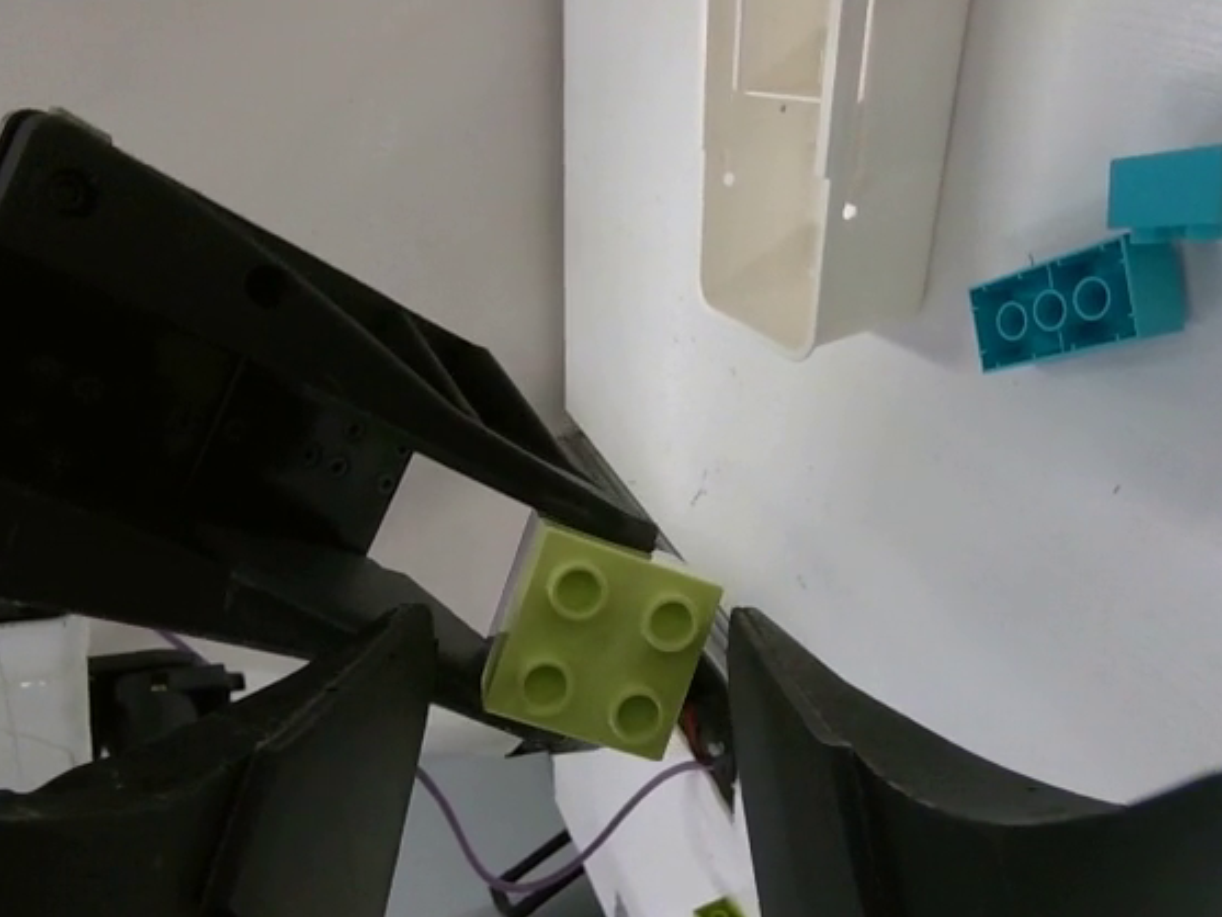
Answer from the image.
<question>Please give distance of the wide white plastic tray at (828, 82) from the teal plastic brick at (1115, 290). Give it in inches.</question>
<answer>4.7in</answer>
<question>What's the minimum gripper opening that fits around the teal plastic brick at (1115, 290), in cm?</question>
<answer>3.0cm</answer>
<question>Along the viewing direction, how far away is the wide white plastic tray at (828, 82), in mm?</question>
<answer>295mm</answer>
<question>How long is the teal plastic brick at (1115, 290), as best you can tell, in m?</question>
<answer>0.066m</answer>
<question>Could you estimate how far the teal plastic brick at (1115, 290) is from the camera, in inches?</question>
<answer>10.1in</answer>
